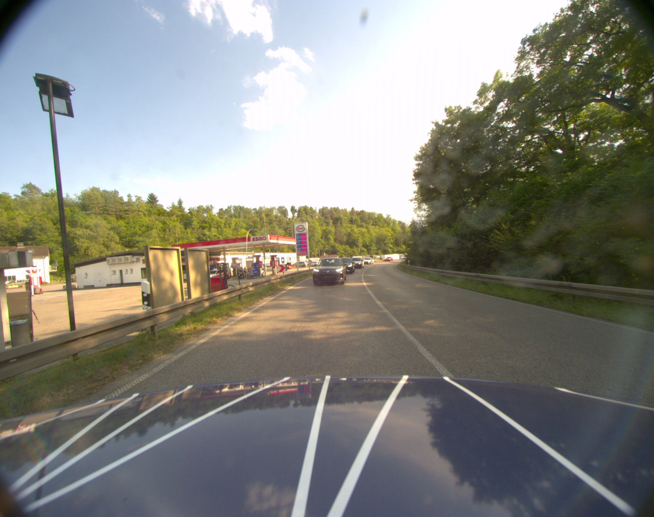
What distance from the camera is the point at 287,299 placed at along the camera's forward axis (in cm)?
972

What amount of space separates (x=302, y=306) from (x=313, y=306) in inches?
16.2

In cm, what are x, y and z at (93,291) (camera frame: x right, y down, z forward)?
(-2762, 361, 2708)

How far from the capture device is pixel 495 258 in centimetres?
1344

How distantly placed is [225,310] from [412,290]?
27.3 ft

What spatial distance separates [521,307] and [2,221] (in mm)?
109109

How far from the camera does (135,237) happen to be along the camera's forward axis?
77.2 meters

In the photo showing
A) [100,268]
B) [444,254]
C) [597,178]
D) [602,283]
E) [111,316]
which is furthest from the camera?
[100,268]

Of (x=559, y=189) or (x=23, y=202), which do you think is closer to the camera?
(x=559, y=189)

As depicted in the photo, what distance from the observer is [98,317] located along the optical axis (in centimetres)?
1083

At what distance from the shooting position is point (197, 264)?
7.86 metres

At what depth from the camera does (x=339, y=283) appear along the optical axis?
14878mm

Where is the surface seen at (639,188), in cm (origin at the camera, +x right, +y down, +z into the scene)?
(859, -199, 634)

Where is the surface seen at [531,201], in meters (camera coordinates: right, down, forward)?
(13.90, -4.07, 15.74)

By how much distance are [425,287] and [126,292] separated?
2800 centimetres

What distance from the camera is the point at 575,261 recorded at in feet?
28.0

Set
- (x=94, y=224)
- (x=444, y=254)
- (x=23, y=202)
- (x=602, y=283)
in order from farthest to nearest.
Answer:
1. (x=23, y=202)
2. (x=94, y=224)
3. (x=444, y=254)
4. (x=602, y=283)

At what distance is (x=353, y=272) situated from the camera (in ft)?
83.9

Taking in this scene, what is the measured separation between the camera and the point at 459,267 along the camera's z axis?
14.7 m

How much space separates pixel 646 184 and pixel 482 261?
26.8ft

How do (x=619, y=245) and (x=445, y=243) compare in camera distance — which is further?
(x=445, y=243)

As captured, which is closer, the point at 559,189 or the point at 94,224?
the point at 559,189

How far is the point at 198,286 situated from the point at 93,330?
4441 millimetres
